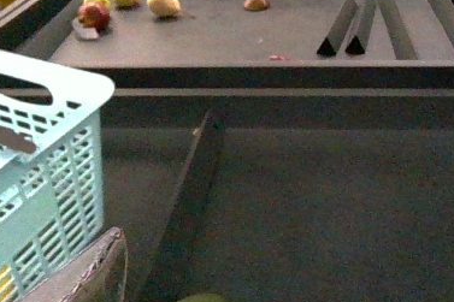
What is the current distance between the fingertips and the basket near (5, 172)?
35.2 cm
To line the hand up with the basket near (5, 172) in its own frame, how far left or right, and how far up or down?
left: 22.6 cm, down: 13.7 cm
